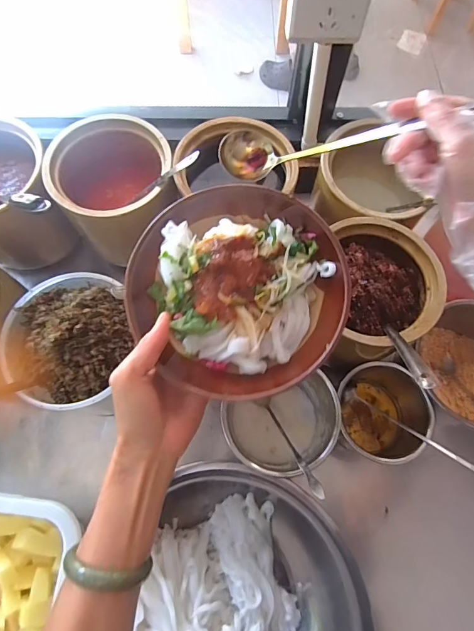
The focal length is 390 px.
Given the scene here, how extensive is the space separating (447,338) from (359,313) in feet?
0.716

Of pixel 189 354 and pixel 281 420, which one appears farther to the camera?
pixel 281 420

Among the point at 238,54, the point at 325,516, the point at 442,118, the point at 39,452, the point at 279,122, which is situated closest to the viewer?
the point at 442,118

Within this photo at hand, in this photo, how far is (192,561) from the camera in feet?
1.531

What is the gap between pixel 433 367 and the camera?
562 mm

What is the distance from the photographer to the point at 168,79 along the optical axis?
78.98 inches

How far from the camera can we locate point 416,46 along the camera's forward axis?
2.026 meters

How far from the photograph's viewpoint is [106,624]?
293 mm

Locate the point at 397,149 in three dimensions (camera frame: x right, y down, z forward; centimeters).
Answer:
(13.7, -14.3, 32.2)

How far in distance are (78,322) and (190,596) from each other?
327mm

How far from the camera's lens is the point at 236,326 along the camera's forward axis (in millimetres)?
319

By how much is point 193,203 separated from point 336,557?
0.397m

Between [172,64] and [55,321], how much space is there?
205.1 cm

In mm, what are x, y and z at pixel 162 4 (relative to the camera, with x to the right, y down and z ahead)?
(-354, -1478, 1779)

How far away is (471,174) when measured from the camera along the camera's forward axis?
29.1cm

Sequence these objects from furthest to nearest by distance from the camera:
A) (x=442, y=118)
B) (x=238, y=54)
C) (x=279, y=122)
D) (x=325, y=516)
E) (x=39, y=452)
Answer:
(x=238, y=54)
(x=279, y=122)
(x=39, y=452)
(x=325, y=516)
(x=442, y=118)

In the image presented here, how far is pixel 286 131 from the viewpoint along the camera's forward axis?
0.625 m

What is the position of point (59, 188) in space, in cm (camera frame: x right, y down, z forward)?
(-22.3, -16.1, 48.9)

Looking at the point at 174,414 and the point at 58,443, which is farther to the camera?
the point at 58,443

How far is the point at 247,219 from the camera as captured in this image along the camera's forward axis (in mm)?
363

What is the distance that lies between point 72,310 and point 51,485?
0.259m

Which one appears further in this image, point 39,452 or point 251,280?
point 39,452

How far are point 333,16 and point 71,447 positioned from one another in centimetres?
61.7
